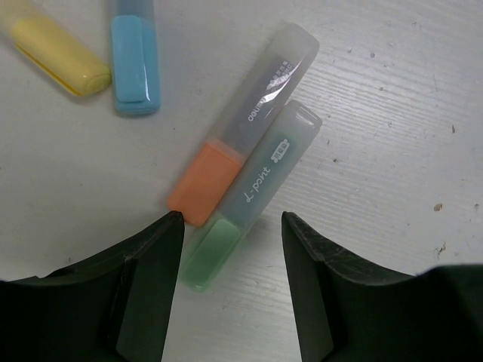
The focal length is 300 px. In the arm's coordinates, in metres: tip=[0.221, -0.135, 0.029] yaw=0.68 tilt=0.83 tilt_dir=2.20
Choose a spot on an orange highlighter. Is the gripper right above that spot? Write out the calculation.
Orange highlighter: at (244, 122)
Going straight down, the gripper lands at: (231, 214)
Gap right in the image: about 0.007 m
Gap up in the image: about 0.048 m
Image right, in the arm's axes = (cos(yaw), sin(yaw)) = (cos(0.68), sin(0.68)) = (0.778, 0.629)
Image up, in the arm's axes = (-sin(yaw), cos(yaw)) = (-0.629, 0.778)
Move = gap right * image right + gap up * image up = 0.007 * (0.778, 0.629) + 0.048 * (-0.629, 0.778) = (-0.025, 0.042) m
New position = tip + move = (0.221, -0.135) + (-0.025, 0.042) = (0.196, -0.093) m
Distance to move = sqrt((-0.025)^2 + 0.042^2) = 0.049 m
Lined up (within 0.02 m)? 0.049 >= 0.02, so no
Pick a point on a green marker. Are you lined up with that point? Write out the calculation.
Green marker: at (296, 127)
Going straight down, the gripper lands at: (231, 214)
Gap right in the image: about 0.033 m
Gap up in the image: about 0.045 m
Image right, in the arm's axes = (cos(yaw), sin(yaw)) = (cos(0.68), sin(0.68)) = (0.778, 0.629)
Image up, in the arm's axes = (-sin(yaw), cos(yaw)) = (-0.629, 0.778)
Move = gap right * image right + gap up * image up = 0.033 * (0.778, 0.629) + 0.045 * (-0.629, 0.778) = (-0.003, 0.056) m
New position = tip + move = (0.221, -0.135) + (-0.003, 0.056) = (0.218, -0.079) m
Distance to move = sqrt((-0.003)^2 + 0.056^2) = 0.056 m
Lined up (within 0.02 m)? 0.056 >= 0.02, so no
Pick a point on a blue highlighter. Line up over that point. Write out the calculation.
Blue highlighter: at (133, 24)
Going straight down, the gripper lands at: (231, 214)
Gap right in the image: about -0.049 m
Gap up in the image: about 0.096 m
Image right, in the arm's axes = (cos(yaw), sin(yaw)) = (cos(0.68), sin(0.68)) = (0.778, 0.629)
Image up, in the arm's axes = (-sin(yaw), cos(yaw)) = (-0.629, 0.778)
Move = gap right * image right + gap up * image up = -0.049 * (0.778, 0.629) + 0.096 * (-0.629, 0.778) = (-0.099, 0.044) m
New position = tip + move = (0.221, -0.135) + (-0.099, 0.044) = (0.122, -0.091) m
Distance to move = sqrt((-0.099)^2 + 0.044^2) = 0.108 m
Lined up to begin with (within 0.02 m)? 0.108 >= 0.02, so no
